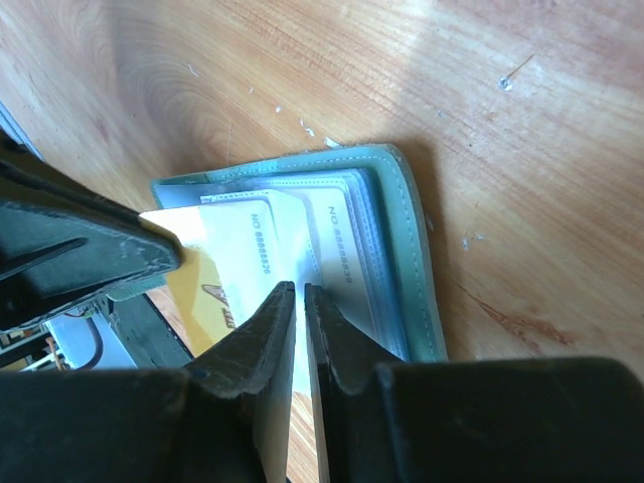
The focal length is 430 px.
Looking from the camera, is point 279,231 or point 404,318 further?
point 279,231

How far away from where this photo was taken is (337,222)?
129mm

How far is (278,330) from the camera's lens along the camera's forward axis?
9.9 cm

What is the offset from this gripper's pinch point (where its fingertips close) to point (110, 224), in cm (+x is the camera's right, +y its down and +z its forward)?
(-7.4, -2.3, 1.0)

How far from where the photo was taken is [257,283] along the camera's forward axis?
0.171 m

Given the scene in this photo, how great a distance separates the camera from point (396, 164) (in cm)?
11.3

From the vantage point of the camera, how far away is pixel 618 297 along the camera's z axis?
9.3 centimetres

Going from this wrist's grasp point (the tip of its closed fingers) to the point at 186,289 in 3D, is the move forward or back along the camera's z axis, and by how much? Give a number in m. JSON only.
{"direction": "forward", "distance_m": 0.044}

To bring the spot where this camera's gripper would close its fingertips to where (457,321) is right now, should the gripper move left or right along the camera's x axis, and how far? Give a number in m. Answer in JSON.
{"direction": "right", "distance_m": 0.045}

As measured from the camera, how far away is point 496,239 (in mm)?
108

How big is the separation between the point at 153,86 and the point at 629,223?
0.193m

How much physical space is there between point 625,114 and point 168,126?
0.182m

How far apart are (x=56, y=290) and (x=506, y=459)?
0.192 metres

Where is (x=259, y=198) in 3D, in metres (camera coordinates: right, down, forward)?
(-0.022, -0.015, 0.151)

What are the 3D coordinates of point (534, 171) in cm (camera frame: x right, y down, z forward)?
(4.6, -1.5, 9.5)

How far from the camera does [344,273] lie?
13.6 centimetres

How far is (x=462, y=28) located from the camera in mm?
94

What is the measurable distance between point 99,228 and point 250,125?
0.226 ft

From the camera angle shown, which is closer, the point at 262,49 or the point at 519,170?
the point at 519,170

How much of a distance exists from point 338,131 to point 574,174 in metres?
0.065

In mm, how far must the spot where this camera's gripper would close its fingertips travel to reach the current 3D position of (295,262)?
10

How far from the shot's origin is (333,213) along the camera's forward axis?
0.422ft

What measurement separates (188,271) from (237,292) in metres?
0.024

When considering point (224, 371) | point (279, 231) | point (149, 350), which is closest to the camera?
point (224, 371)

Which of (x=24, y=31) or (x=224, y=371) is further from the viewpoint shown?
(x=24, y=31)

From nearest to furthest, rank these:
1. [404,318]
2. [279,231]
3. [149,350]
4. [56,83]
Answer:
1. [404,318]
2. [279,231]
3. [56,83]
4. [149,350]

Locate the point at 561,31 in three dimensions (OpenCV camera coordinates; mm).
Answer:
(45, -40, 82)
